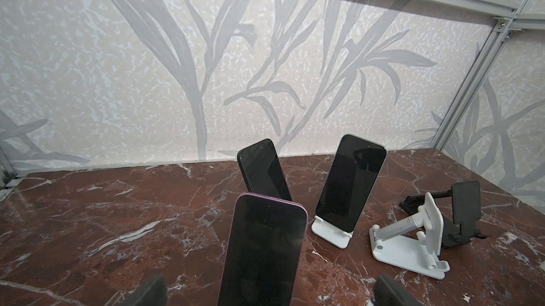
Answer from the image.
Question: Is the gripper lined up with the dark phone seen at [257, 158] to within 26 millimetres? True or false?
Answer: false

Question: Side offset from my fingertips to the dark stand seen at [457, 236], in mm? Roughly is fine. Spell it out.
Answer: three hundred thirty millimetres right

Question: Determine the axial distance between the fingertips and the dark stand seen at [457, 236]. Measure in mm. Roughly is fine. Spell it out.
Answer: two hundred twenty millimetres

